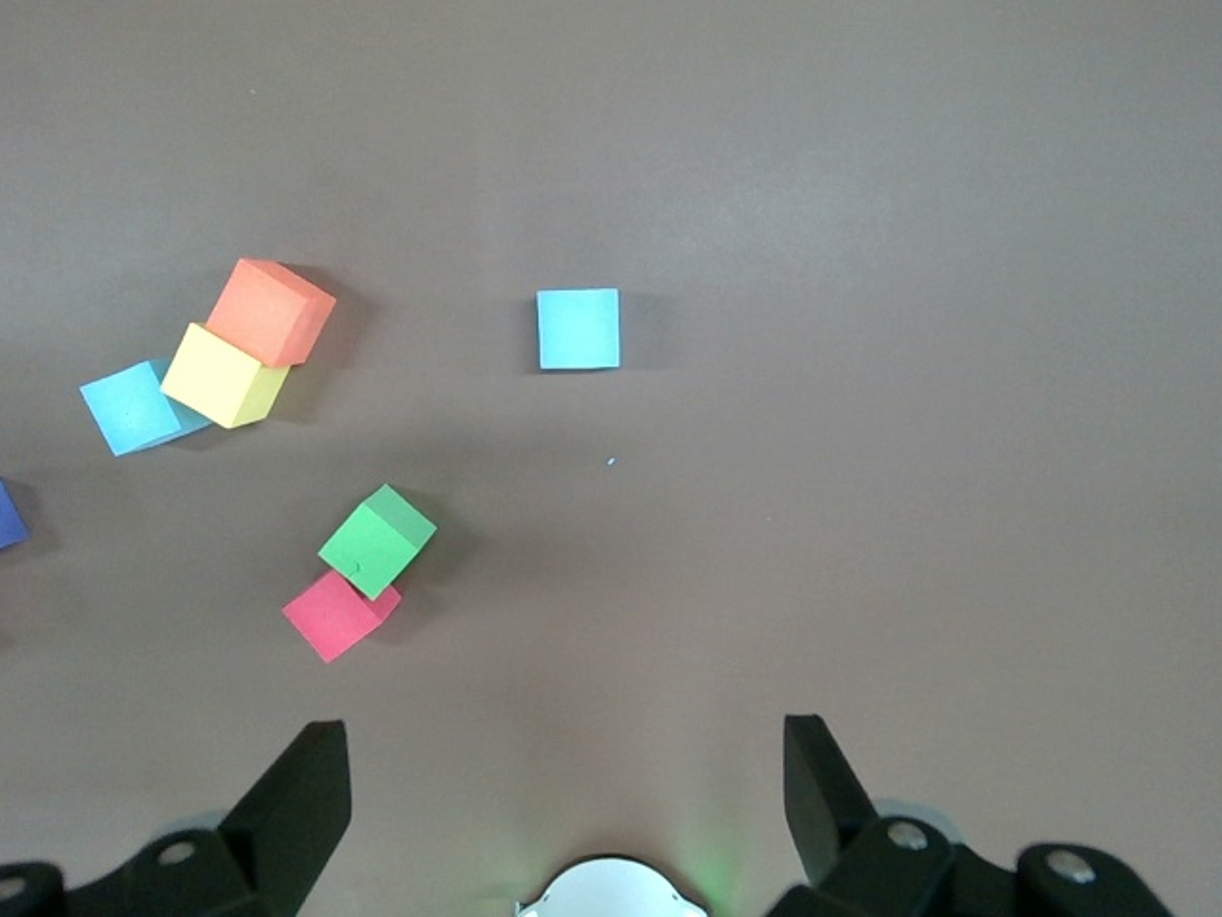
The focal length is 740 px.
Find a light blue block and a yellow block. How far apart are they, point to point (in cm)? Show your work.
Light blue block: at (579, 319), depth: about 55.7 cm
Yellow block: at (218, 381), depth: about 56.7 cm
Gap in the image plane: about 28.3 cm
Depth gap = 56.7 - 55.7 = 1.0 cm
Straight-line distance = sqrt(gap in the image plane^2 + depth gap^2) = sqrt(28.3^2 + 1.0^2) = 28.3 cm
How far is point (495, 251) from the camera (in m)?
0.604
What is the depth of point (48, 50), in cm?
57.9
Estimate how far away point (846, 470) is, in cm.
63.6
